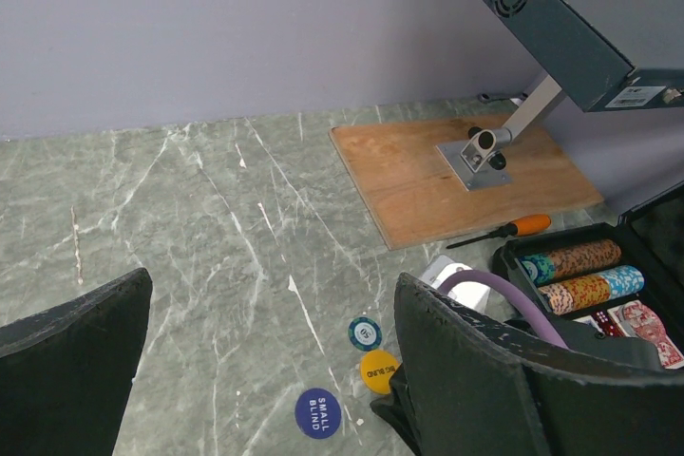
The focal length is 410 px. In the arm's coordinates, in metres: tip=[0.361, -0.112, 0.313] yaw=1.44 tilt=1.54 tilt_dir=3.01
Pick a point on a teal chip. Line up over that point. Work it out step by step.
Teal chip: at (364, 328)
Going straight down, the gripper lands at: (213, 438)
Gap right in the picture ~ 0.157 m
Gap up in the picture ~ 0.124 m
Picture right, in the arm's axes = (cos(yaw), sin(yaw)) = (cos(1.44), sin(1.44)) = (0.130, 0.991)
Picture up, in the arm's axes = (-sin(yaw), cos(yaw)) = (-0.991, 0.130)
Move = gap right * picture right + gap up * picture up = 0.157 * (0.130, 0.991) + 0.124 * (-0.991, 0.130) = (-0.102, 0.172) m
Target = tip + move = (0.361, -0.112) + (-0.102, 0.172) = (0.259, 0.060) m
Length of the move = sqrt((-0.102)**2 + 0.172**2) = 0.200 m
Lined up before moving (within 0.02 m)? 0.200 >= 0.02, so no
